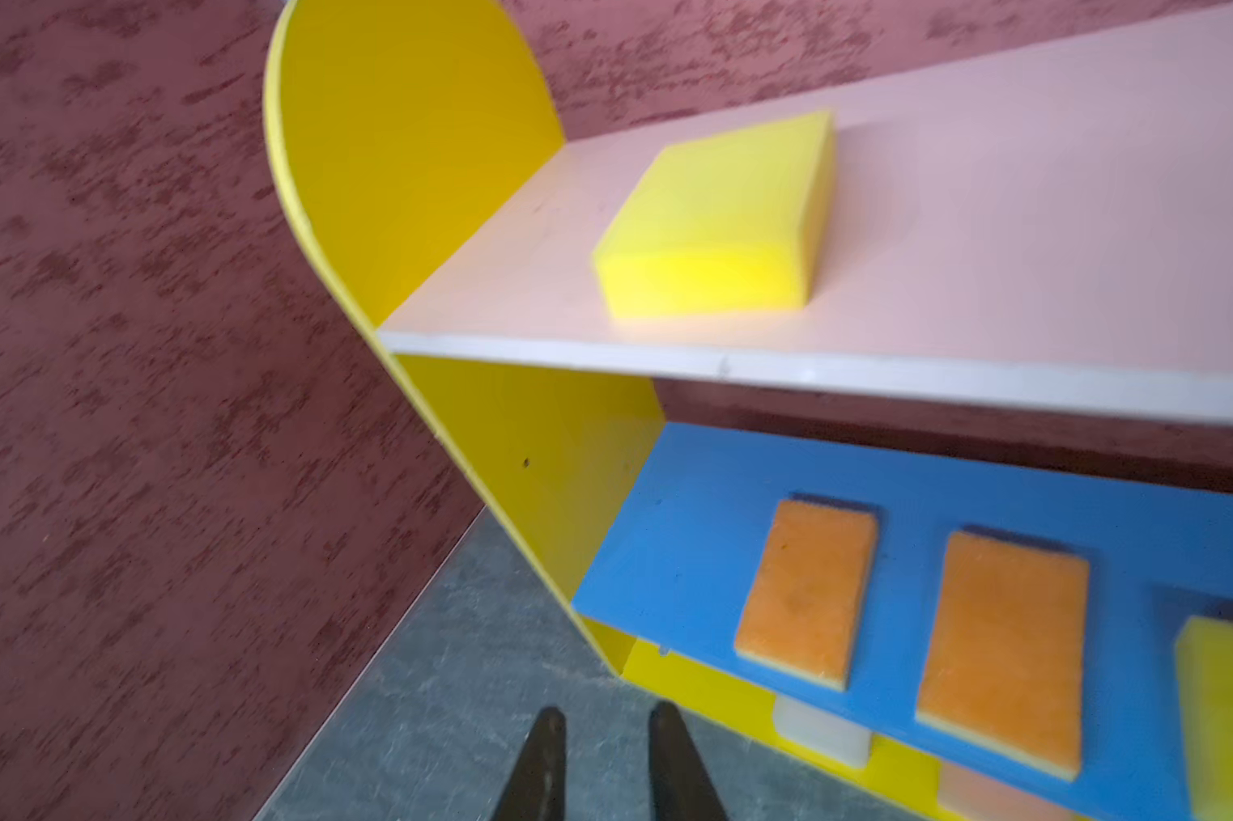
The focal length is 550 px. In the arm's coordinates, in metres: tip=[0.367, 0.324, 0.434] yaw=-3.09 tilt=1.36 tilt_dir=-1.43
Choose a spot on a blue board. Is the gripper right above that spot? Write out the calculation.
Blue board: pixel (1183, 553)
Spot straight below the gripper: (621, 772)
Gap right in the image ~ 0.266 m
Gap up in the image ~ 0.159 m
Image right, in the arm's axes = (cos(yaw), sin(yaw)) = (cos(-3.09), sin(-3.09)) = (-0.999, -0.052)
Image up, in the arm's axes = (-sin(yaw), cos(yaw)) = (0.052, -0.999)
Move = gap right * image right + gap up * image up = 0.266 * (-0.999, -0.052) + 0.159 * (0.052, -0.999) = (-0.257, -0.173) m
New position = tip + move = (0.367, 0.324) + (-0.257, -0.173) = (0.110, 0.151) m
Distance to move = sqrt((-0.257)**2 + (-0.173)**2) = 0.310 m
Lined up (within 0.02 m)? 0.310 >= 0.02, so no
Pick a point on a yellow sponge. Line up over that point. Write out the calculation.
Yellow sponge: pixel (713, 236)
Spot straight below the gripper: (621, 772)
Gap right in the image ~ 0.048 m
Gap up in the image ~ 0.132 m
Image right, in the arm's axes = (cos(yaw), sin(yaw)) = (cos(-3.09), sin(-3.09)) = (-0.999, -0.052)
Image up, in the arm's axes = (-sin(yaw), cos(yaw)) = (0.052, -0.999)
Move = gap right * image right + gap up * image up = 0.048 * (-0.999, -0.052) + 0.132 * (0.052, -0.999) = (-0.041, -0.134) m
New position = tip + move = (0.367, 0.324) + (-0.041, -0.134) = (0.326, 0.190) m
Distance to move = sqrt((-0.041)**2 + (-0.134)**2) = 0.140 m
Lined up before the move (within 0.02 m)? 0.140 >= 0.02, so no
